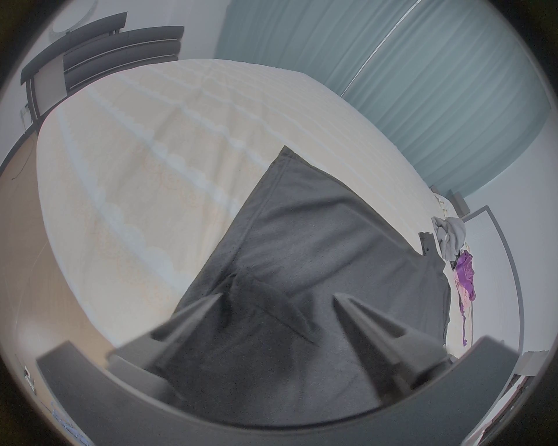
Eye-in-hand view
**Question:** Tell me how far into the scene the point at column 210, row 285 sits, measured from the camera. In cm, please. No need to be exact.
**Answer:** The camera sees the point at column 210, row 285 at a depth of 10 cm.

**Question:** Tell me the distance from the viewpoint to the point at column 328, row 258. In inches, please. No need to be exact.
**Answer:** From where the picture was taken, the point at column 328, row 258 is about 6 in away.

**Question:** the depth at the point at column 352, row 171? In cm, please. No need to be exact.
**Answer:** In camera coordinates, the point at column 352, row 171 has a depth of 27 cm.

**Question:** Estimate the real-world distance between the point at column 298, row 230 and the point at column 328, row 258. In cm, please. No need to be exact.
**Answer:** The Euclidean distance from the point at column 298, row 230 to the point at column 328, row 258 measures 4 cm.

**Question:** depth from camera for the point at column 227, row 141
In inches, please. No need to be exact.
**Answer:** The estimated depth of the point at column 227, row 141 from the camera is 7 in.

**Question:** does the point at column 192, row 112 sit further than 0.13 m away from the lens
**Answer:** yes

